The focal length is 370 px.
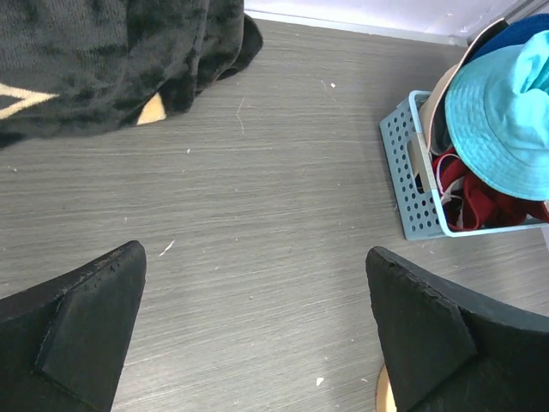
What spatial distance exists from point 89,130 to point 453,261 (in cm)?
54.3

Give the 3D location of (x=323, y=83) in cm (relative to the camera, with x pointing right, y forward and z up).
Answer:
(7.5, 57.3, 18.8)

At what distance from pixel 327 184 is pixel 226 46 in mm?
226

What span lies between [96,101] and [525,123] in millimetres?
464

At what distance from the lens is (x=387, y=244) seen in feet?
1.775

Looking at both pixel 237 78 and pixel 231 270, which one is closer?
pixel 231 270

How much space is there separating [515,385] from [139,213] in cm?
39.9

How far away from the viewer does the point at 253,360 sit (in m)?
0.421

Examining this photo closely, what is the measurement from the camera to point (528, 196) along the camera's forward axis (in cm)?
50.7

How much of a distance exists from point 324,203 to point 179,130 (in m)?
0.216

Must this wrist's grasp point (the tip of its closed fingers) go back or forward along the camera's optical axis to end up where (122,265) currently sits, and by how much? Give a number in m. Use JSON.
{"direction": "back", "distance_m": 0.028}

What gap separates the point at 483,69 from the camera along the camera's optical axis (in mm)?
469

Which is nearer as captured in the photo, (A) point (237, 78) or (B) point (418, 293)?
(B) point (418, 293)

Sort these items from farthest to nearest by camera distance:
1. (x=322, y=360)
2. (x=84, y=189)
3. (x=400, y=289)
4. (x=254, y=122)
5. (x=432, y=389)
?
(x=254, y=122)
(x=322, y=360)
(x=84, y=189)
(x=400, y=289)
(x=432, y=389)

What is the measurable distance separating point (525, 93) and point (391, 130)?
0.582ft

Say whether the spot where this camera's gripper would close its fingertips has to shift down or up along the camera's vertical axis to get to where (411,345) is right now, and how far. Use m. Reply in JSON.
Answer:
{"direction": "down", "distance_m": 0.021}

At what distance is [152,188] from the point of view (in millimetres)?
425

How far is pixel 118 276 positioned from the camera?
0.387ft

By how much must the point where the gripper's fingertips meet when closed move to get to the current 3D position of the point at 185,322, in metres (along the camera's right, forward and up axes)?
(-0.089, 0.253, -0.109)

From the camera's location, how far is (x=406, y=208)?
0.549 metres

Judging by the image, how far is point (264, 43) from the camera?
547 millimetres

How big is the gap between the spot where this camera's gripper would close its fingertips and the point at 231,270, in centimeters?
29.8

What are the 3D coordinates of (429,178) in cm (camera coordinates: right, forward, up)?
(20.1, 49.0, 3.5)

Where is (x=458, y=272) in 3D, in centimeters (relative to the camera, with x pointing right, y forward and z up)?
(28.5, 58.3, -10.3)

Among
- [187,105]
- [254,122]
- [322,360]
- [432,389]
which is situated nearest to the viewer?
[432,389]

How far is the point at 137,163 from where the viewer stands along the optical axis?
0.425m

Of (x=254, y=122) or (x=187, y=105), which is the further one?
(x=254, y=122)
